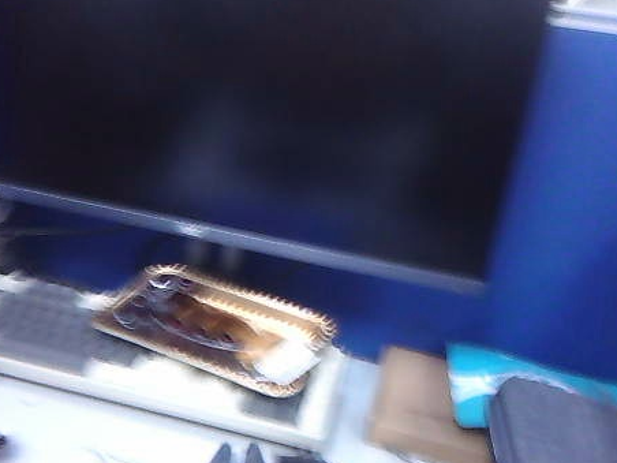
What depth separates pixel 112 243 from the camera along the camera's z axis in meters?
0.833

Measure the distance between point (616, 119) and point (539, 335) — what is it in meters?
0.263

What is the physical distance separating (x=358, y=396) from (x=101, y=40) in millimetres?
485

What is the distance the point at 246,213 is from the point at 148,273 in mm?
205

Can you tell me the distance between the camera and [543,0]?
0.518 meters

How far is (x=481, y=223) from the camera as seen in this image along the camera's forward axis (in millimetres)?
589

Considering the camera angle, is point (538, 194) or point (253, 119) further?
point (538, 194)

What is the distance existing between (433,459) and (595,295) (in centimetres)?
26.5

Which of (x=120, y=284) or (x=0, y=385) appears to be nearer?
(x=0, y=385)

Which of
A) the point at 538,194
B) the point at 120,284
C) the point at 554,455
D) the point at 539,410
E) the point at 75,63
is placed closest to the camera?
the point at 554,455

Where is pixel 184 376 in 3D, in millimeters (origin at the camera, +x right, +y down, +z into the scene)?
(-131, 153, 662)

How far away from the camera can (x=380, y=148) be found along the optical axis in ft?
1.918

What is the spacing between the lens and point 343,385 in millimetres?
760

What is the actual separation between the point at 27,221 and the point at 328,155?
437 mm

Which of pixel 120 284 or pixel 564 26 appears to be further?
pixel 120 284

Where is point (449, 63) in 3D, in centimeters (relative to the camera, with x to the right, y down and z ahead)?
(12.5, -14.9, 54.8)

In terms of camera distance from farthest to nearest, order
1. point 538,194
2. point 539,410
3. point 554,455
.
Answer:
point 538,194 > point 539,410 > point 554,455

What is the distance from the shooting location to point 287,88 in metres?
0.583

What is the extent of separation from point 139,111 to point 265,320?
0.279 meters

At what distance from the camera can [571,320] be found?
0.735 metres

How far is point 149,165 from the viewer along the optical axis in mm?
638

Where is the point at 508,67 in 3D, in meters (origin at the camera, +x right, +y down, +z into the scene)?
(0.174, -0.143, 0.541)

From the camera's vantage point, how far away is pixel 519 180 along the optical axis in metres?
0.694
